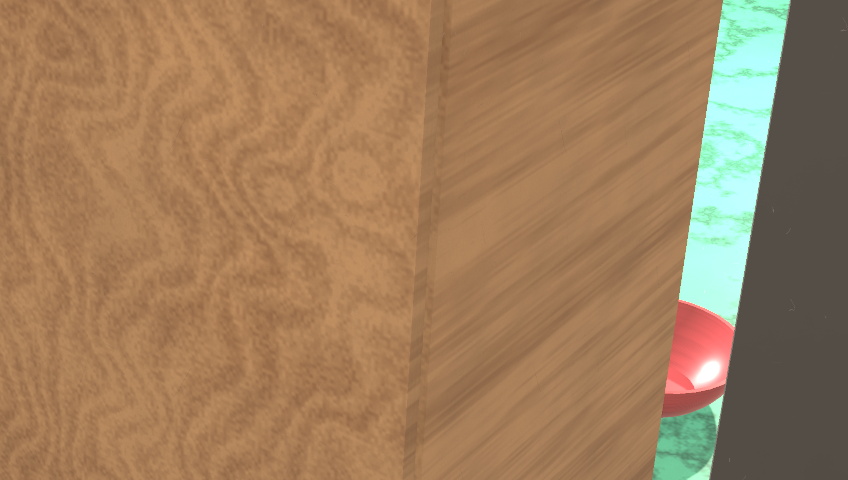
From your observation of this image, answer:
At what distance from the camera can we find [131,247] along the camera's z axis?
0.695m

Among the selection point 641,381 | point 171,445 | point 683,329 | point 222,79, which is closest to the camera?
point 222,79

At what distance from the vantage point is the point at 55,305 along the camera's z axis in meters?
0.740

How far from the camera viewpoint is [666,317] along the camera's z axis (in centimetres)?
84.4

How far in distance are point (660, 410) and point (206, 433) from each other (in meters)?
0.278

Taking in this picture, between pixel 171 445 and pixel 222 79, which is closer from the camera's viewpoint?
pixel 222 79

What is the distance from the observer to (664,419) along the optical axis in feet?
3.286

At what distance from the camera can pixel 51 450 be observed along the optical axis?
2.569 ft

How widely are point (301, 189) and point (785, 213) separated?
215 millimetres

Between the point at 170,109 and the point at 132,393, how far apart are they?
0.484ft

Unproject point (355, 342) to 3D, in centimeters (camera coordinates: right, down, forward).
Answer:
(-2.7, 4.0, 64.1)

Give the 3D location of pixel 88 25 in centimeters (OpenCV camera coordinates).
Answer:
(-13.5, -8.6, 66.0)

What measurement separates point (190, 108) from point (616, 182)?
0.659 ft

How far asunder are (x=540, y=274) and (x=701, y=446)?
32.4 centimetres

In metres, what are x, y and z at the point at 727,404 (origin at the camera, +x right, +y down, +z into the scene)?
(0.139, 0.075, 0.750)

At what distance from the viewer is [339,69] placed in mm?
594

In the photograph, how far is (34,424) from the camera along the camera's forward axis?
0.783m

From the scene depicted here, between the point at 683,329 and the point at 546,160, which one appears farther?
the point at 683,329

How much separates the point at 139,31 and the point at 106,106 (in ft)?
0.139

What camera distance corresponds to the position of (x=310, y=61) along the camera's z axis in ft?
1.970

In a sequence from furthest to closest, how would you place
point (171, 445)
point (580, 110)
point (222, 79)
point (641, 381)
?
1. point (641, 381)
2. point (171, 445)
3. point (580, 110)
4. point (222, 79)

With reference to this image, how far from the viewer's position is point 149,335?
27.96 inches

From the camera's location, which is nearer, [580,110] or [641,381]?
[580,110]
